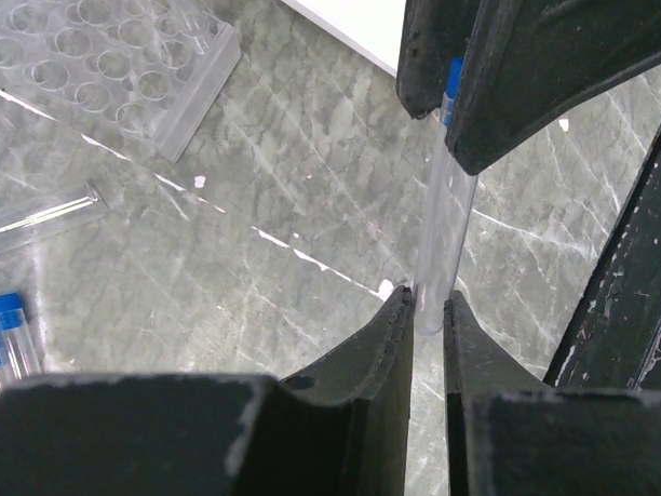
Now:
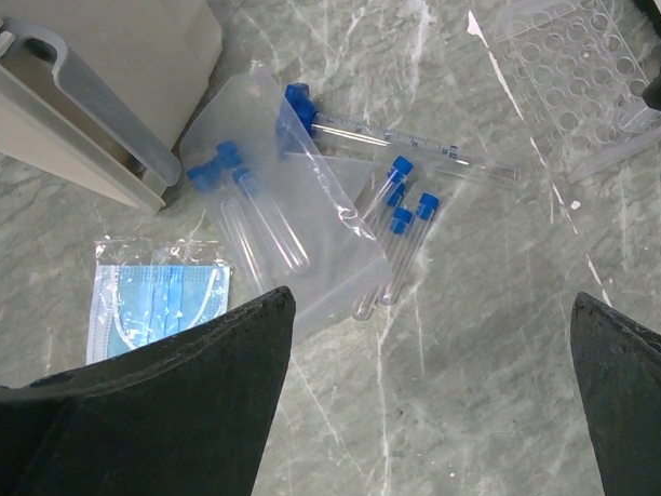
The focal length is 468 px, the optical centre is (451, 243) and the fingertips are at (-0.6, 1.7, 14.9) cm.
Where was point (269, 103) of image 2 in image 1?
out of view
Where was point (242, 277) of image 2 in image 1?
out of view
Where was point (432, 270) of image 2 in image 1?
[84, 369]
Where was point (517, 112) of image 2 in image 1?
[37, 113]
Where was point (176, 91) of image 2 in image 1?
out of view
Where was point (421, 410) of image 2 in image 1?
out of view
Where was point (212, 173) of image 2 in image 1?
out of view
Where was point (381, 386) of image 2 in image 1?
out of view
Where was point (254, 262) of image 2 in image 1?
out of view
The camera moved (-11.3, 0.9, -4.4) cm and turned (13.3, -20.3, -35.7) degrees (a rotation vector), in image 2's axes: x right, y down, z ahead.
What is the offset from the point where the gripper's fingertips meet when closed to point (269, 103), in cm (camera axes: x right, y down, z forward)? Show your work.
In image 1: out of view, so can't triangulate
Depth by eye ≈ 31.2 cm
Right of the camera = (x − centre x) × depth / focal length = (269 − 451) × 31.2 / 468 = -12.1 cm
Down from the camera = (y − centre y) × depth / focal length = (103 − 243) × 31.2 / 468 = -9.3 cm
Offset = (right, down, depth) − fingertips = (-12.1, -9.3, 31.2) − (-0.6, 1.7, 14.9) = (-11.5, -11.0, 16.3) cm
Between the fingers? no
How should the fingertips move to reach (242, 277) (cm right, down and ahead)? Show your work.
In image 1: out of view, so can't triangulate
Depth by eye ≈ 33.2 cm
Right of the camera = (x − centre x) × depth / focal length = (242 − 451) × 33.2 / 468 = -14.8 cm
Down from the camera = (y − centre y) × depth / focal length = (277 − 243) × 33.2 / 468 = 2.4 cm
Offset = (right, down, depth) − fingertips = (-14.8, 2.4, 33.2) − (-0.6, 1.7, 14.9) = (-14.2, 0.7, 18.3) cm
Between the fingers? no
